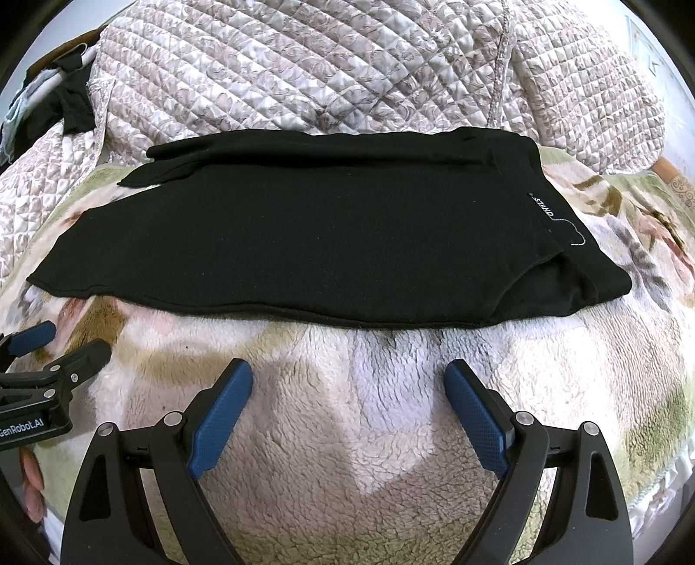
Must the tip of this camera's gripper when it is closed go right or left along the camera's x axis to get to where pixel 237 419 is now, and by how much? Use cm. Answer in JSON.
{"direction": "left", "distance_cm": 4.5}

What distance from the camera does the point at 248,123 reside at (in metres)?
0.353

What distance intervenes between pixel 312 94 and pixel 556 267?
0.399 meters

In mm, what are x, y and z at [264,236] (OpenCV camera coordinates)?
(-54, -36, 170)

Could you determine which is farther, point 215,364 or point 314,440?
point 215,364

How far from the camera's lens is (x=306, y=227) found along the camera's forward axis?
0.572ft

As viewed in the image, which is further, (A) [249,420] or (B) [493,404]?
(A) [249,420]

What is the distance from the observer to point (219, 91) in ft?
1.034

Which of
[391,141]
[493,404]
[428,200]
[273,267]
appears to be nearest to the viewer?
[493,404]

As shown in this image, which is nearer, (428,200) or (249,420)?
(249,420)

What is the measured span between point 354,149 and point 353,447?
0.256 meters

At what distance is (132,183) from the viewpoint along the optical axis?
28.6 cm

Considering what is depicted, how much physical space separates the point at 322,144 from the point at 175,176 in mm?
187

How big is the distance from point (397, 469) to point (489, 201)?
20.6 centimetres

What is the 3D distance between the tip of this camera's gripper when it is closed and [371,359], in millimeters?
20

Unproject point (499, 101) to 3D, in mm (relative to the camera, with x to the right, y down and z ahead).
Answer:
(269, -331, 318)

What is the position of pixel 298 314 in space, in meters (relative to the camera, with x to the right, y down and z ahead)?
(-0.023, 0.011, 0.126)

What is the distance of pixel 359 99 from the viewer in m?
0.331

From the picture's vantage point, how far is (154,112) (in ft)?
1.012

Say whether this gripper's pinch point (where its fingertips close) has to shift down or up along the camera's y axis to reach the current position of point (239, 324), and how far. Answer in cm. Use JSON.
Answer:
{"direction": "up", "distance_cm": 1.9}

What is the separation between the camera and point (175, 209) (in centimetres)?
20.0

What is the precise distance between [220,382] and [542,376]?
0.472 feet

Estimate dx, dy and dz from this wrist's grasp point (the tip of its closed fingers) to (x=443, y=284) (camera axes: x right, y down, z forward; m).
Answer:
(0.050, -0.040, 0.005)

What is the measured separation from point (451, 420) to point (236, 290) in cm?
12.4

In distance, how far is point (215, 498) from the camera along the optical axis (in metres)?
0.069

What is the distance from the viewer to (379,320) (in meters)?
0.124

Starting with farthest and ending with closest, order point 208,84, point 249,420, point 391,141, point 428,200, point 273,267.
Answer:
point 208,84 → point 391,141 → point 428,200 → point 273,267 → point 249,420
